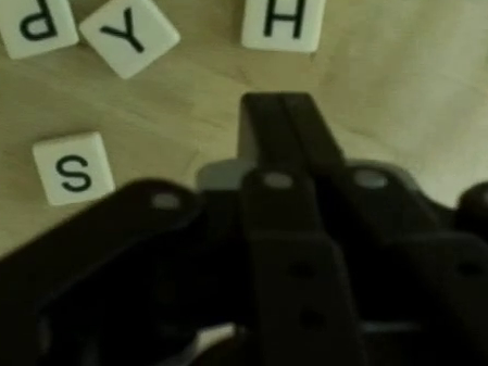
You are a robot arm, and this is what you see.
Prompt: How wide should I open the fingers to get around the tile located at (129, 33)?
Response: Roughly 0.8 inches

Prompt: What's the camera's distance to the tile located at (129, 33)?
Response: Roughly 7.8 inches

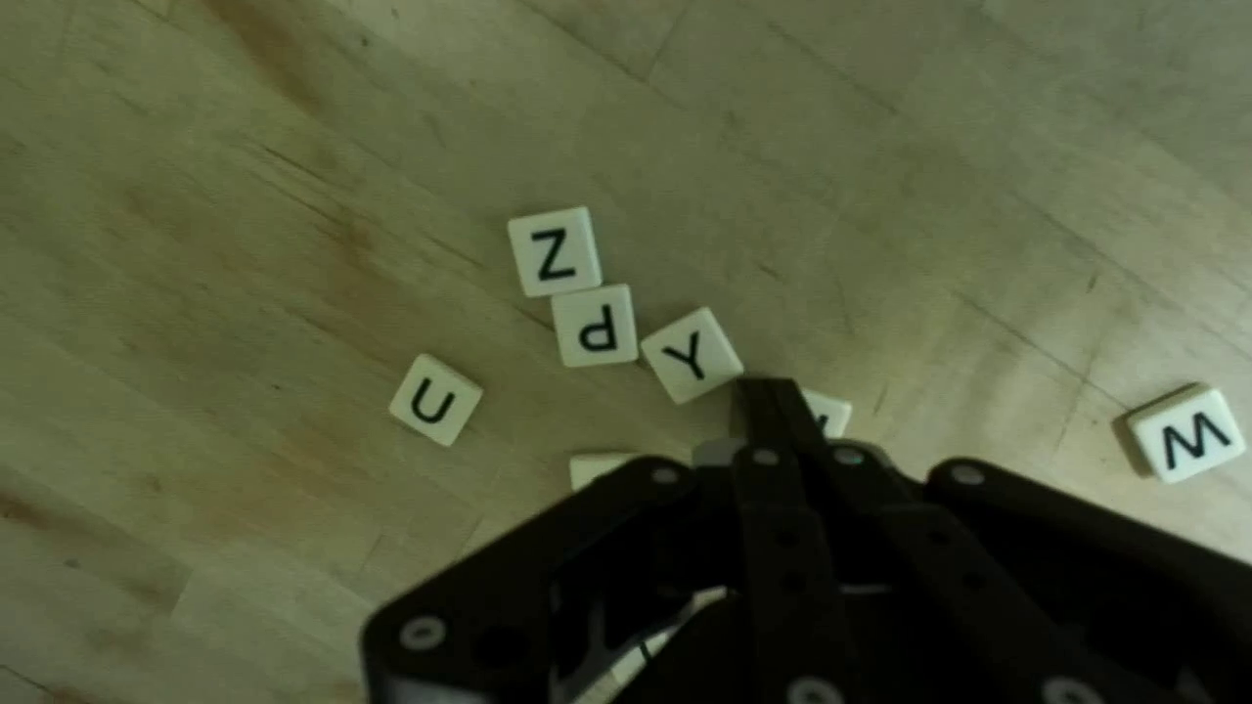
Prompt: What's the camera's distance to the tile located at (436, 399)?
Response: Roughly 7.1 inches

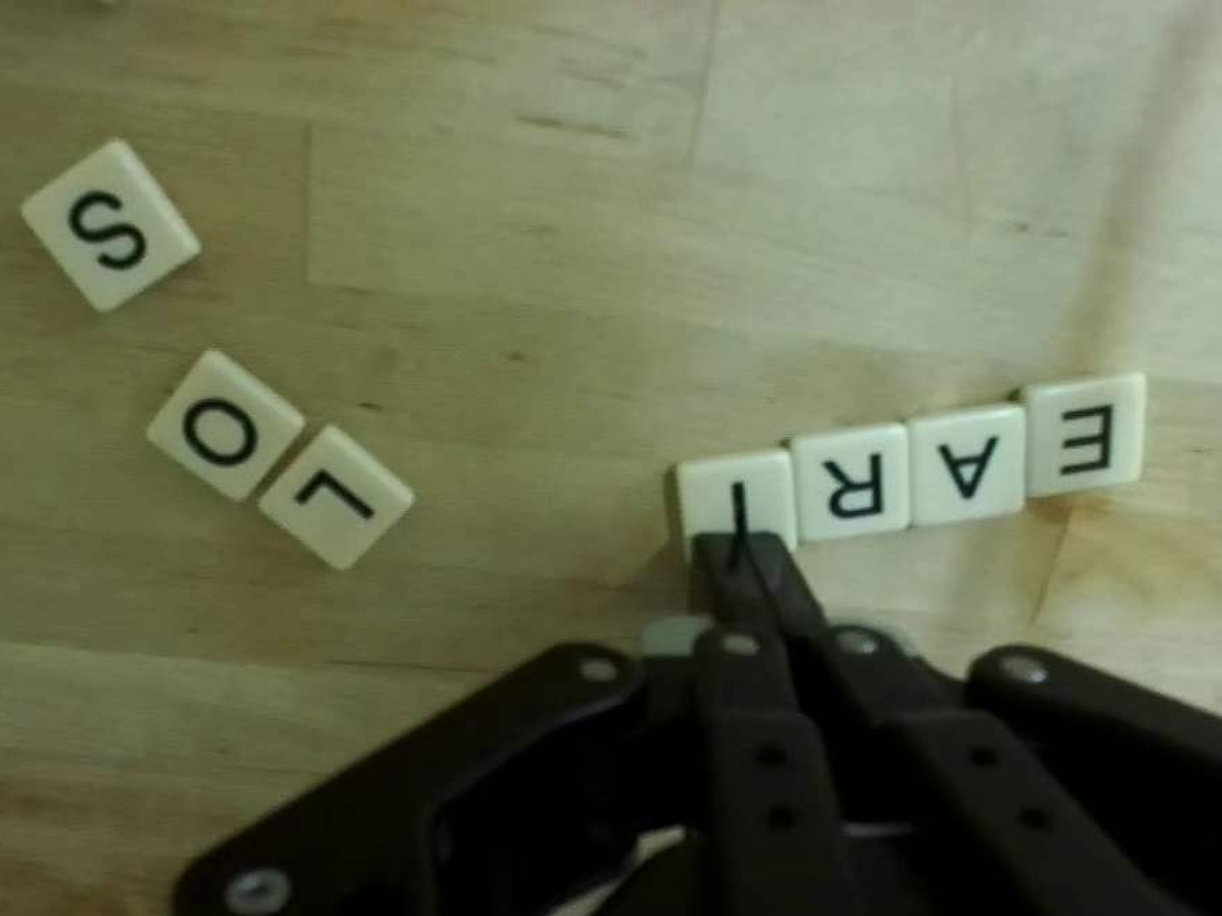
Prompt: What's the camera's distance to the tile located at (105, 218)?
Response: Roughly 5.8 inches

